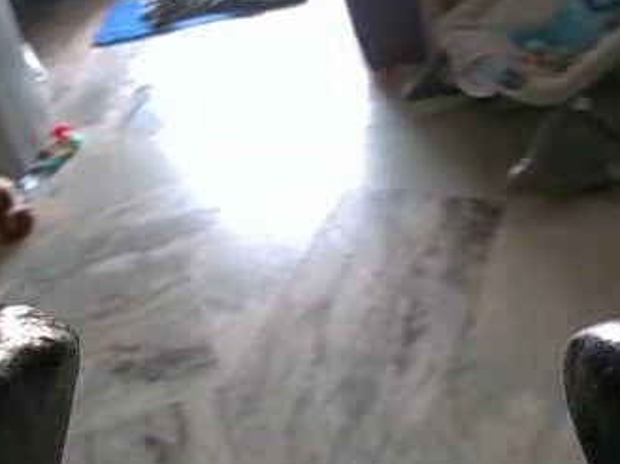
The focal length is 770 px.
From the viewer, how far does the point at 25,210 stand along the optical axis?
1.63 m

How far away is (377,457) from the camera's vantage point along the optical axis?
40.20 inches

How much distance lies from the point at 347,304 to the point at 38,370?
1.19 m

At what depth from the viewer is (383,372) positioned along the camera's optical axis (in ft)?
3.74

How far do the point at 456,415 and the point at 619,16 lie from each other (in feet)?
2.75

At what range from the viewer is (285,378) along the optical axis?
1.16 m

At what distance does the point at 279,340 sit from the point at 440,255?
312mm

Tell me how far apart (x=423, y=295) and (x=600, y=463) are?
3.840ft

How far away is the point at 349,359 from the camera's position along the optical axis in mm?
1172

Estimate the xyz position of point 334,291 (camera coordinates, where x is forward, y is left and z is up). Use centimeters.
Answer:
(130.0, -4.2, -10.2)

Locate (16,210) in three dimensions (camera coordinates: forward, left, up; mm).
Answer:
(1613, 620, 45)

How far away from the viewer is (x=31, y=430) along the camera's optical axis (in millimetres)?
82

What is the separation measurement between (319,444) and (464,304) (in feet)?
1.10

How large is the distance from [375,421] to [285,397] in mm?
147

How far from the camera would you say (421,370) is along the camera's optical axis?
1.13 meters

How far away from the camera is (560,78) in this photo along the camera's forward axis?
1.28m

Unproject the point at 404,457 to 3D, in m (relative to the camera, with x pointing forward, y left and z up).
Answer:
(1.014, -0.127, -0.302)

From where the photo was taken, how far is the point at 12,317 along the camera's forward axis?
0.304 ft
